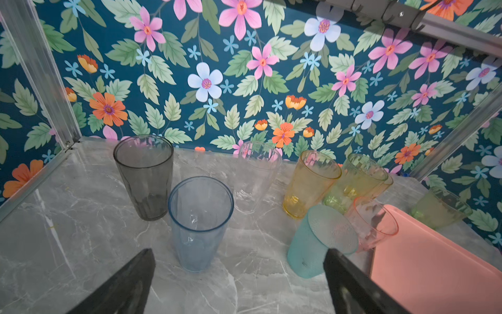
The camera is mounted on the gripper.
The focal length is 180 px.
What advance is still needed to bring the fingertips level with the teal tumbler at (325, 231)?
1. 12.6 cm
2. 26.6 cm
1
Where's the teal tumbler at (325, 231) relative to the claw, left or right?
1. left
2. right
2
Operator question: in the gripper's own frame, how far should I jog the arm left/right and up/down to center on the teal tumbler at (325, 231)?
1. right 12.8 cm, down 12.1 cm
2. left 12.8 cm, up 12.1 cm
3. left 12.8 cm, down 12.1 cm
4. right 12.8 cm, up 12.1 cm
1
